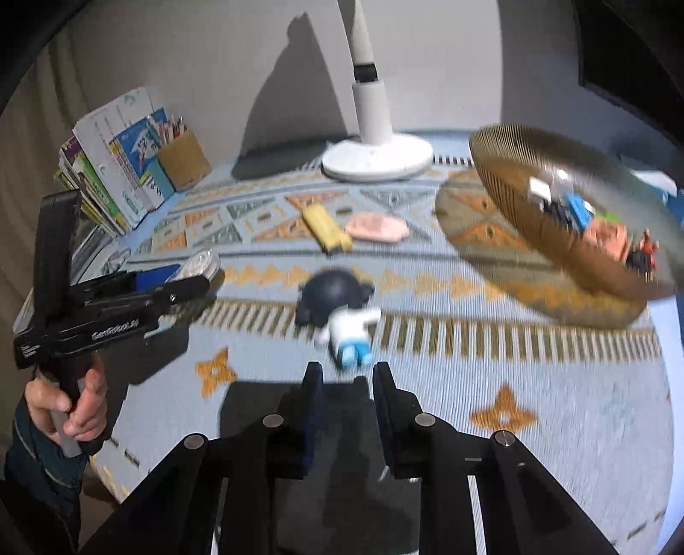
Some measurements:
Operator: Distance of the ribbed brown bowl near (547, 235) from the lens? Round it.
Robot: About 5 inches.
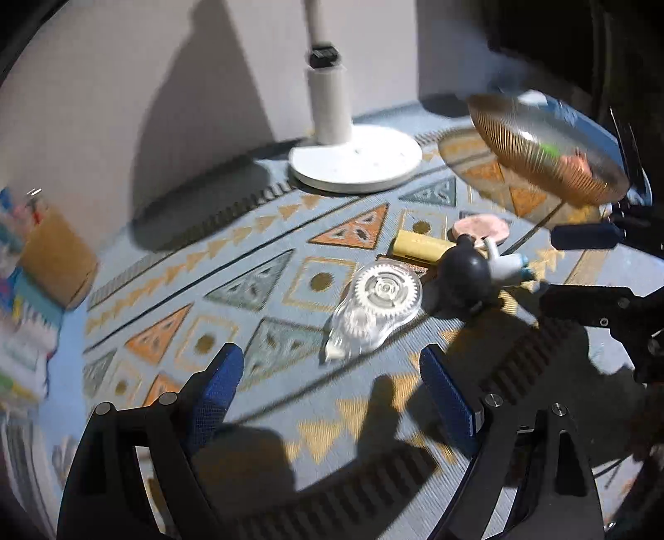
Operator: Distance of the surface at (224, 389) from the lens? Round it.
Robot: About 3 inches.
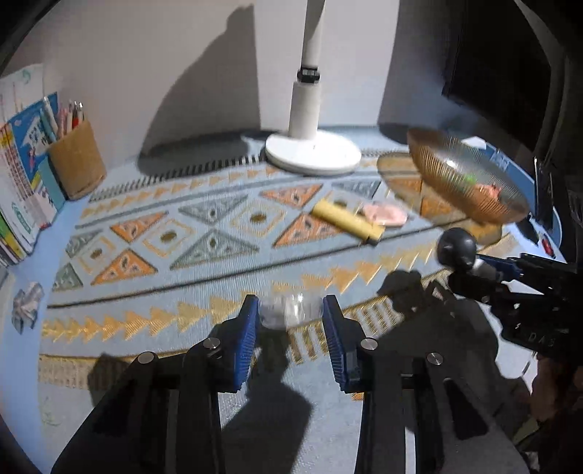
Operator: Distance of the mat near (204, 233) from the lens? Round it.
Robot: About 9 inches.
